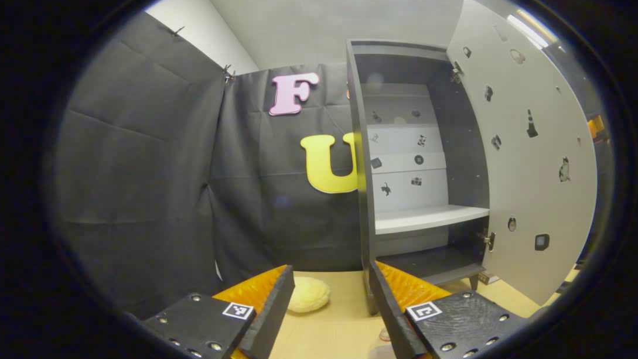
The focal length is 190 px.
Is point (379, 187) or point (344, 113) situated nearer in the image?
point (379, 187)

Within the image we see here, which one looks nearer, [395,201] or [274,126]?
[395,201]

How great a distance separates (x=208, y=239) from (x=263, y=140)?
634 millimetres

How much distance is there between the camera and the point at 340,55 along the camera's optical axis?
200.6cm

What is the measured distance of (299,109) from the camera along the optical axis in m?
0.941

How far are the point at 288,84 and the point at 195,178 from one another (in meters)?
0.794

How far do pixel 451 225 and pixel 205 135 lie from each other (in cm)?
127.4

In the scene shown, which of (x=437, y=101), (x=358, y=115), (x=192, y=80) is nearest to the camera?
(x=358, y=115)

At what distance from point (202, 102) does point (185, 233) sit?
788 mm

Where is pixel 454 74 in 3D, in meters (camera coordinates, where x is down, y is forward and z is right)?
(-0.400, 0.408, 0.451)

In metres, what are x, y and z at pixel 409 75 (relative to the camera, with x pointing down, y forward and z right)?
(-0.489, 0.600, 0.369)

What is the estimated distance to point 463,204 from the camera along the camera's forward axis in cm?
51.2

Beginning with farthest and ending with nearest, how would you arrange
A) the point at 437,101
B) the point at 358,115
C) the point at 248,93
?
the point at 248,93
the point at 437,101
the point at 358,115

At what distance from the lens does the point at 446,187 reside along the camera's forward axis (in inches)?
24.85

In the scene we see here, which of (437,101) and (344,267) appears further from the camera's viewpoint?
(344,267)

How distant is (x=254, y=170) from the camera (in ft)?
2.890

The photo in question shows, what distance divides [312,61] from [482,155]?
264.3 centimetres

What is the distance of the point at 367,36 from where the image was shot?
1548 millimetres

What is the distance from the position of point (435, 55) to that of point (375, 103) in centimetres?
36.0

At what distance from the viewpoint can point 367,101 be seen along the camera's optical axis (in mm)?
725

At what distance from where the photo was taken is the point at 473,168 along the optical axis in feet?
1.445

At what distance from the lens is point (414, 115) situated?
68.2 cm

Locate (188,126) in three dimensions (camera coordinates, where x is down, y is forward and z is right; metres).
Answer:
(-0.291, 0.748, -0.666)
